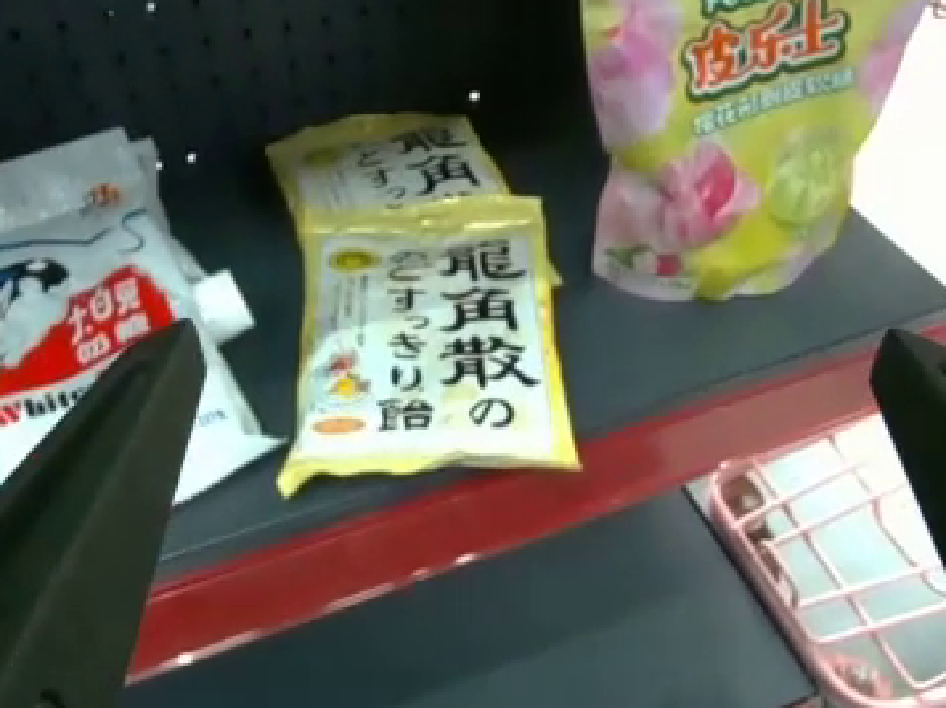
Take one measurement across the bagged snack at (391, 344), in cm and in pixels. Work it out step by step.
True size ≈ 12.0 cm
Edges: (304, 353), (552, 330)
Size in pixels = √((552 - 304)² + (353 - 330)²) = 249 px
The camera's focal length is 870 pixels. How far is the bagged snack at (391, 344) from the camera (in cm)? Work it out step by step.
Distance = focal length × true size / size in pixels = 870 × 12.0 / 249 = 41.9 cm
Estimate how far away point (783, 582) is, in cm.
80.3
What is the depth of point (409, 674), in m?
0.75
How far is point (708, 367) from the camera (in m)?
0.45
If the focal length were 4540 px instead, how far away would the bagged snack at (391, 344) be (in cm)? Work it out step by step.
Distance = focal length × true size / size in pixels = 4540 × 12.0 / 249 = 218.8 cm
